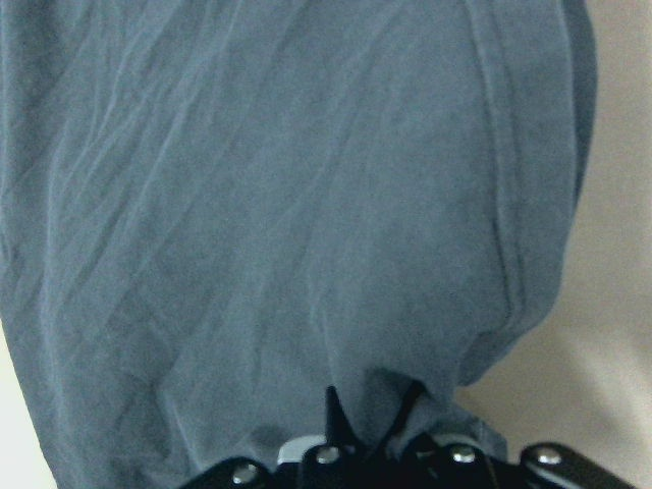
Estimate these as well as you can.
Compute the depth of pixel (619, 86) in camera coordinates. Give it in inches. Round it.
Approx. 6 in
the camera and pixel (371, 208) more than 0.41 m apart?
No
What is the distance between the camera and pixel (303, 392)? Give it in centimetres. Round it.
Approx. 26 cm
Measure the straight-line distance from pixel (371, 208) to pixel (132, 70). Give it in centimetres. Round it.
Approx. 19 cm
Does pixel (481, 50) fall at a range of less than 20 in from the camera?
Yes
